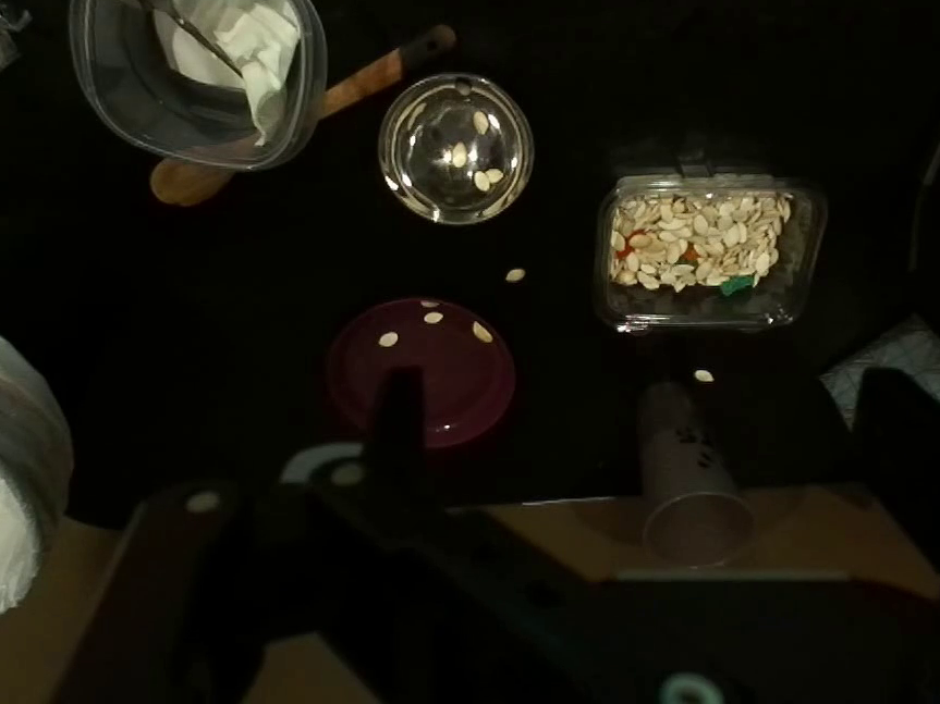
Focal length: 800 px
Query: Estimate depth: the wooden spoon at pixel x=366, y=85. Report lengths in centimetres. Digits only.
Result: 64.4
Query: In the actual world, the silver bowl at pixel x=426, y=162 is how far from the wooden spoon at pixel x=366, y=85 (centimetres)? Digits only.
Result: 7.9
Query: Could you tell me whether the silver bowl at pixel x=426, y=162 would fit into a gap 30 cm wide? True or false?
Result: true
